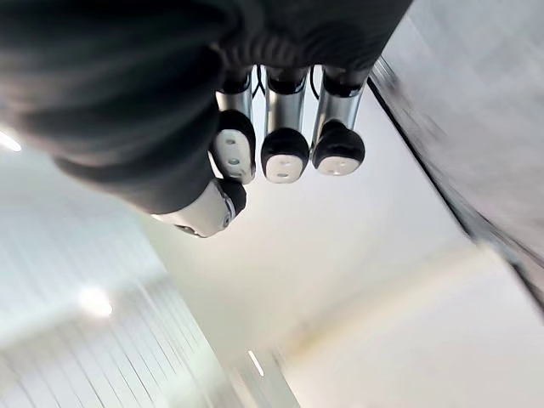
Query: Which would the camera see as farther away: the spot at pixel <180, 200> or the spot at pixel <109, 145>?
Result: I think the spot at pixel <180, 200>.
